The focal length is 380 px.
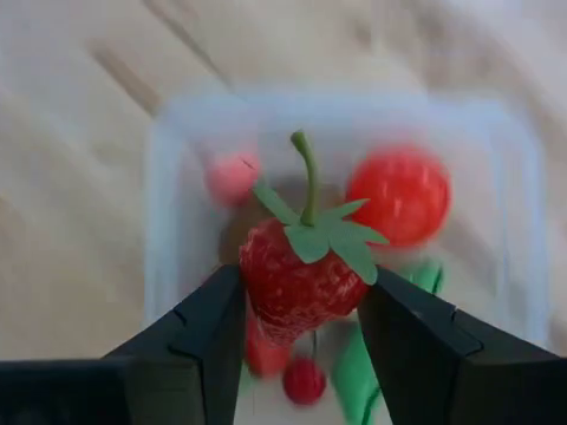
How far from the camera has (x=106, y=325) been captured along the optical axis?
0.684 ft

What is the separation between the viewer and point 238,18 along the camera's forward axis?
8.93 inches

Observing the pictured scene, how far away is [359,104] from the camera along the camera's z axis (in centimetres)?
23.5

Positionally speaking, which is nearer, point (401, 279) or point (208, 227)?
point (401, 279)

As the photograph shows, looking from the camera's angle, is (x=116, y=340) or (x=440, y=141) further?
(x=440, y=141)

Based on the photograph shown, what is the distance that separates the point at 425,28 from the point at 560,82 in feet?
0.326

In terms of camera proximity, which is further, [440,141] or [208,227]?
[440,141]

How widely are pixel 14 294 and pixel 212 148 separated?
0.133 metres

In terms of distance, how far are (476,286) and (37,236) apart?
0.260 meters

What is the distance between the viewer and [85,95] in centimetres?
21.2

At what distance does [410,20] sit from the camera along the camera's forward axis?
0.243 metres

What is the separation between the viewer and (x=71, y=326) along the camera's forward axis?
0.675ft

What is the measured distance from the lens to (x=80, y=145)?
0.210 m

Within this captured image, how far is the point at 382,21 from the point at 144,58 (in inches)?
5.74

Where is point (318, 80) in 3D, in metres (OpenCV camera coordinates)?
(0.021, -0.079, 0.232)

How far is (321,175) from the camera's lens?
0.752 ft

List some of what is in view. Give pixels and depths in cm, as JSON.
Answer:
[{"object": "tupperware", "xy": [169, 202], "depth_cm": 21.6}, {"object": "toy strawberry", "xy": [298, 274], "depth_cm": 8.8}, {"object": "red ball", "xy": [398, 196], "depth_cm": 19.3}, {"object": "small pink berry", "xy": [232, 177], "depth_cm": 22.2}, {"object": "tiny red berry", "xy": [304, 380], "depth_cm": 21.5}]

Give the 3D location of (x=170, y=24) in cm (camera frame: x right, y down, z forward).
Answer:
(-6.5, -10.9, 22.1)
